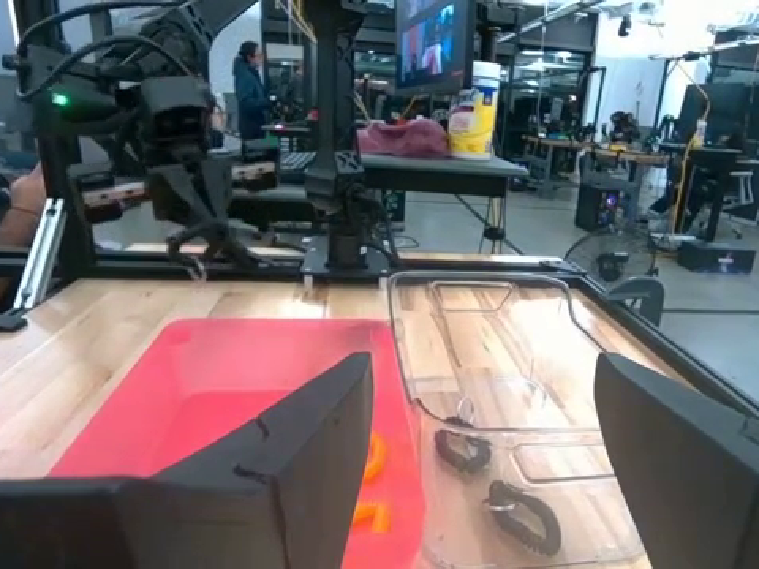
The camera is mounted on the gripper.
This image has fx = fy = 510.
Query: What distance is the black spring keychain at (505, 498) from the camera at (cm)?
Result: 35.9 cm
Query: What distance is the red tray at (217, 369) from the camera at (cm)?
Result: 44.3 cm
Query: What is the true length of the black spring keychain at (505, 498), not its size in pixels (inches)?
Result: 2.2 in
